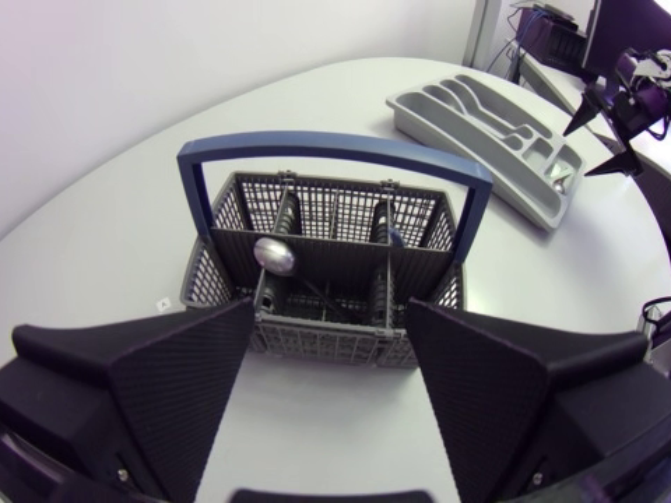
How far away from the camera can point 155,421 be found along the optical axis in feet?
0.163

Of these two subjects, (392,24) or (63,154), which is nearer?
(63,154)

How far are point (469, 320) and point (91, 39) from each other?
2.073 ft

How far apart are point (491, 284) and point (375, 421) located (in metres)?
0.222

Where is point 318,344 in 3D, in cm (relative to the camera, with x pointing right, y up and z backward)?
(-1.4, -7.8, -25.7)

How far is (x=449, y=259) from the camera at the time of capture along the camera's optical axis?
25.8cm

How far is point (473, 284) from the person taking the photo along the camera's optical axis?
0.372 m

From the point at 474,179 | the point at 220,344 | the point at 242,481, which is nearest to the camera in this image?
the point at 220,344

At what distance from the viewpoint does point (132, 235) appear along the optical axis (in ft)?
1.301

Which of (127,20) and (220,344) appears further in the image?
(127,20)

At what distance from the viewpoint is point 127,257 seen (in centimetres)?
37.6

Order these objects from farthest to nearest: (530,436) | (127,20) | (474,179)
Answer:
1. (127,20)
2. (474,179)
3. (530,436)

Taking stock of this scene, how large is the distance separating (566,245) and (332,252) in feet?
1.309

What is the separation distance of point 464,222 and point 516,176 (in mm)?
353

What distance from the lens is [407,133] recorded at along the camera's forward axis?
1.746 ft

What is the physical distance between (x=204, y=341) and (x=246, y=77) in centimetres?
70.2

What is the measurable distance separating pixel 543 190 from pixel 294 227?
1.368ft

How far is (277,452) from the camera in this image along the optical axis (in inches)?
10.27

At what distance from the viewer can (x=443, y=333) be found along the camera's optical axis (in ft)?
0.264

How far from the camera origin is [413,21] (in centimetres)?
81.0

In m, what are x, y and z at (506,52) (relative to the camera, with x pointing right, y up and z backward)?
(0.827, 0.928, -1.126)

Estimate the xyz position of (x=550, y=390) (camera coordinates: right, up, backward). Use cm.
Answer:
(3.5, -2.3, -3.9)

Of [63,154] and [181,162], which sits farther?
[63,154]
